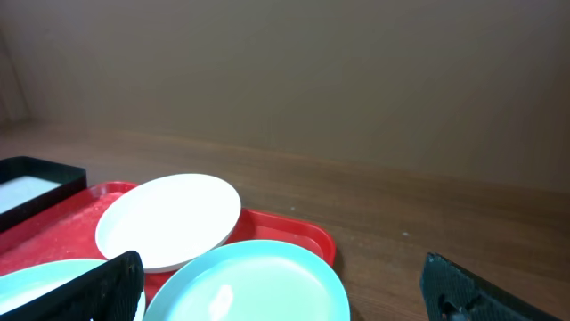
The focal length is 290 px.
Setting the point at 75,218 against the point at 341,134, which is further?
the point at 341,134

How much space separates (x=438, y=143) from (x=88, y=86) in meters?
0.865

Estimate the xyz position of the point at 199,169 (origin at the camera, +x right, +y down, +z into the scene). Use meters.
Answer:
(-0.164, 0.021, 0.575)

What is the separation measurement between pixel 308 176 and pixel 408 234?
0.696ft

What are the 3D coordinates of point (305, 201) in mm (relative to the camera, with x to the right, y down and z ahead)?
(37, 69, 478)

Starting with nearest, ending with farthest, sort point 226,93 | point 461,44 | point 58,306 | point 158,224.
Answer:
point 58,306 < point 158,224 < point 461,44 < point 226,93

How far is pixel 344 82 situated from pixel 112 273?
542 mm

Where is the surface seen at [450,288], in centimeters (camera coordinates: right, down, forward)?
(4.6, 3.6, 7.9)

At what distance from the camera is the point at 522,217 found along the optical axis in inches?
17.60

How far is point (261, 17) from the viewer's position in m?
0.560

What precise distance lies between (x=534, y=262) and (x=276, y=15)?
554 millimetres

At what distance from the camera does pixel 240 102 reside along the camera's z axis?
648 mm

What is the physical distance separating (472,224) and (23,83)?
115.8 cm

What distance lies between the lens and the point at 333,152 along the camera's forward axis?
625mm

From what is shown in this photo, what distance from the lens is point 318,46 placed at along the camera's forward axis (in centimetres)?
55.0

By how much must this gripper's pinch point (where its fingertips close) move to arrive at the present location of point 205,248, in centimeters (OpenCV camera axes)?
(-8.9, 6.8, 24.0)

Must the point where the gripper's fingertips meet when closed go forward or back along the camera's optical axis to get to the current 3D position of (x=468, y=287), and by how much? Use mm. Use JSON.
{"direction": "back", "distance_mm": 23}

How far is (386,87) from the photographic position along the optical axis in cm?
54.1

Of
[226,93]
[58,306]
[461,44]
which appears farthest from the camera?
[226,93]

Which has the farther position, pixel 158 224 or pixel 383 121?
pixel 383 121

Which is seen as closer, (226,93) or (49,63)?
(226,93)

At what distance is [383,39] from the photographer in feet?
1.678

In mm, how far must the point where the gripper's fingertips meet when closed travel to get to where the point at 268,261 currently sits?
249

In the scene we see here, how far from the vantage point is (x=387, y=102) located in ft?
1.809

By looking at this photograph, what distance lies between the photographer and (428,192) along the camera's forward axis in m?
0.513

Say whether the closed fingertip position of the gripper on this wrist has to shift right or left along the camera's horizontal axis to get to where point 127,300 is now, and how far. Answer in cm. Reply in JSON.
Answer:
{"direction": "left", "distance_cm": 4.6}

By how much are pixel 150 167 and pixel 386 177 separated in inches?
18.60
